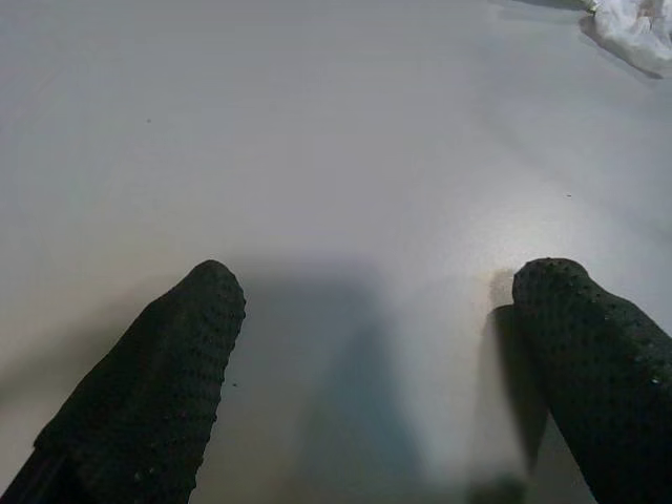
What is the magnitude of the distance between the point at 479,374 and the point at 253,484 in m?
0.052

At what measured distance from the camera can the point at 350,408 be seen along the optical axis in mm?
90

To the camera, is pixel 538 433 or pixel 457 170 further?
pixel 457 170

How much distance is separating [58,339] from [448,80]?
147 millimetres

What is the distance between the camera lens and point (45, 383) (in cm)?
9.2

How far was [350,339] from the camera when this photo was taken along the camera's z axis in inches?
3.89

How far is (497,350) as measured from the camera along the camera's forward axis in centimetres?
9.8

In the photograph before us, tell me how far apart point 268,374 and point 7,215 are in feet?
0.290

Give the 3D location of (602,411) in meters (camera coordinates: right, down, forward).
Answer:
(0.041, 0.024, 0.067)

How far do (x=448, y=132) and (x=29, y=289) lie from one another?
12.7 centimetres

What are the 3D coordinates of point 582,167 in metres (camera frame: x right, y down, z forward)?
(0.075, -0.027, 0.133)

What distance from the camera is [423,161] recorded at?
132mm

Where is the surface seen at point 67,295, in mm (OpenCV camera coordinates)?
(-66, 10, 103)

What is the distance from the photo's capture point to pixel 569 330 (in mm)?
75

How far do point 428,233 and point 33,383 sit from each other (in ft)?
0.326

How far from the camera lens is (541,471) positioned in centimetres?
8.4

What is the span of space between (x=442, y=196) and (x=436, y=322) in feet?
0.132

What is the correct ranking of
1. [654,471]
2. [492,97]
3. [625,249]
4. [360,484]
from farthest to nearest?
1. [492,97]
2. [625,249]
3. [360,484]
4. [654,471]

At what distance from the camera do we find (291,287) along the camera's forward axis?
0.106m

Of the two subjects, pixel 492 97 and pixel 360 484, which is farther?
pixel 492 97

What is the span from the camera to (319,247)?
11.3cm

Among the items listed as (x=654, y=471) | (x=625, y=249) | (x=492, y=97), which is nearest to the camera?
(x=654, y=471)

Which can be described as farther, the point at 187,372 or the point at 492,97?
the point at 492,97
